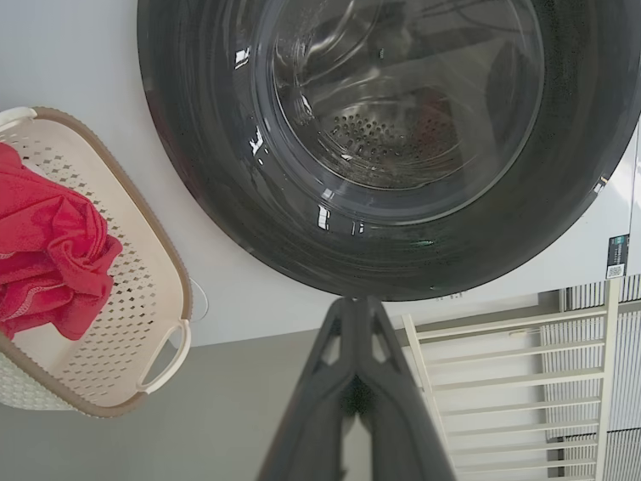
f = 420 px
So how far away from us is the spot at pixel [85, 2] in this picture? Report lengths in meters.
It's roughly 0.447 m from the lens.
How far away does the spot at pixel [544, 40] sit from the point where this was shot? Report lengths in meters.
Estimated at 0.386 m.
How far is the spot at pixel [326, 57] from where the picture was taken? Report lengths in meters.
0.470 m, roughly.
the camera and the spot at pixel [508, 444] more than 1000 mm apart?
yes
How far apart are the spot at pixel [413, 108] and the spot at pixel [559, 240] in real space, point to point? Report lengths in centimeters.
About 24.6 cm, straight-line.
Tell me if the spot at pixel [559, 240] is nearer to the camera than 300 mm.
no
